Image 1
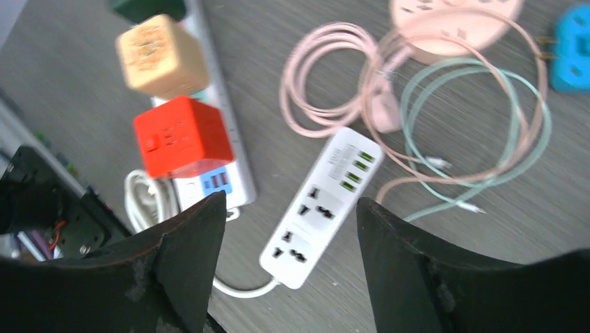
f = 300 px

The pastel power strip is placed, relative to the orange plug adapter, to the right in this shot.
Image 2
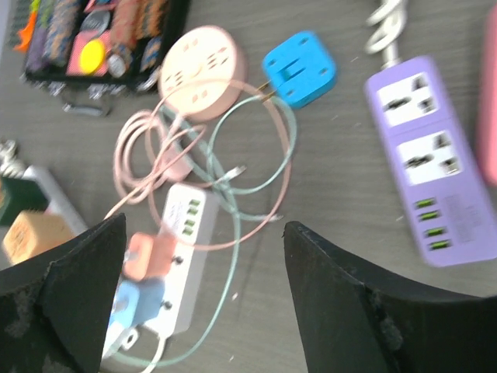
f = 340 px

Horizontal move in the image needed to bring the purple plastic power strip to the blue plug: left.
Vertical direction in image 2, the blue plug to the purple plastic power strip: down.
